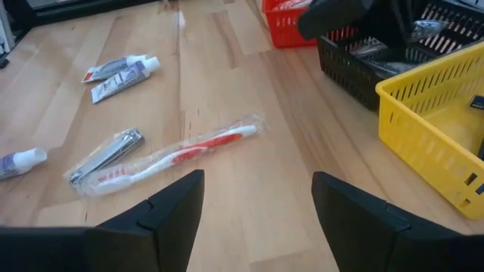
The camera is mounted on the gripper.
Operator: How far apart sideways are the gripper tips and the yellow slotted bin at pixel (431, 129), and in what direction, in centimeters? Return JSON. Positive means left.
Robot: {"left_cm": -11}
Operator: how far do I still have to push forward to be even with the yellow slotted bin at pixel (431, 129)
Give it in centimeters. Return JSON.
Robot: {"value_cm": 5}
